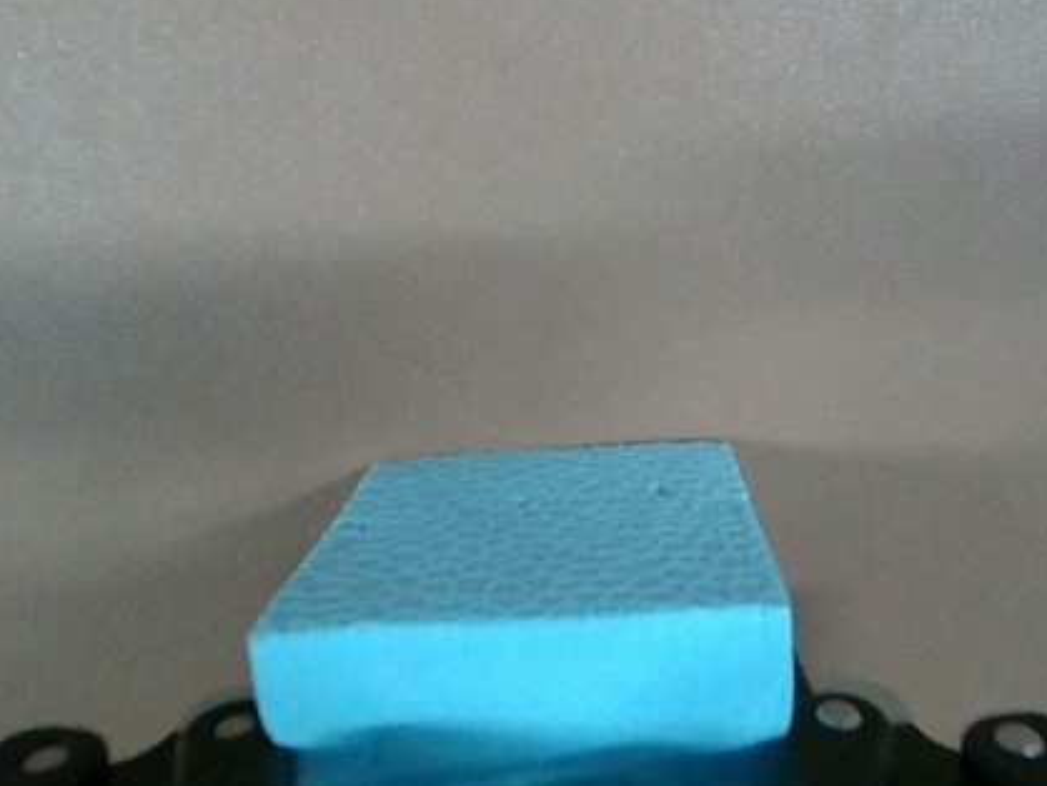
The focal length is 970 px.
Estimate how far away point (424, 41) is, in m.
0.152
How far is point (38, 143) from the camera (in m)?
0.151
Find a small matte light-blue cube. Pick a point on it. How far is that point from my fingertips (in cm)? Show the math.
Where the fingertips would meet: pixel (560, 616), depth ≈ 16.4 cm
Small matte light-blue cube: pixel (529, 592), depth ≈ 10.7 cm
Forward = object depth - fingertip depth = 10.7 - 16.4 = -5.7 cm
Right of the fingertips ≈ 0.0 cm
Down from the fingertips ≈ -2.3 cm
Total distance = √(forward² + right² + down²) = √((-5.7)² + 0.0² + (-2.3)²) = 6.1 cm
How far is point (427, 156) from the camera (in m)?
0.154
